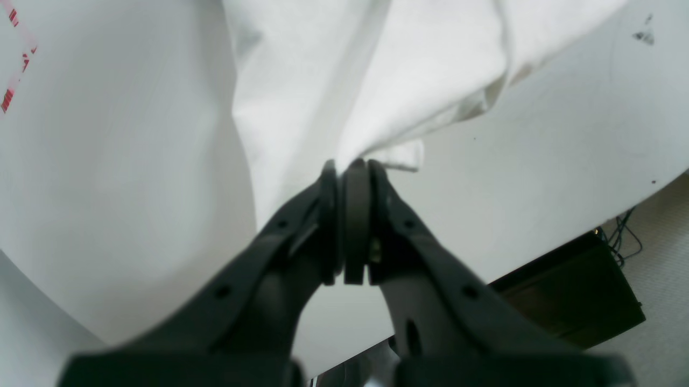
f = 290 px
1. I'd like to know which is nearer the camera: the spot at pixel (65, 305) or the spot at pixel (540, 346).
the spot at pixel (540, 346)
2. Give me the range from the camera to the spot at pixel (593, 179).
approximately 19.3 cm
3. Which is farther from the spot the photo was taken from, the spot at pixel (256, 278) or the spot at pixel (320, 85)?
the spot at pixel (320, 85)
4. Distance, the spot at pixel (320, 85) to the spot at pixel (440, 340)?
approximately 14.9 cm
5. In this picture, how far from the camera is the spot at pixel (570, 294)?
approximately 55.1 cm
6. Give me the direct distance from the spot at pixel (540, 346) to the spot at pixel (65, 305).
approximately 43.1 cm
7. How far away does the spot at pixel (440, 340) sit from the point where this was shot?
approximately 6.4 cm
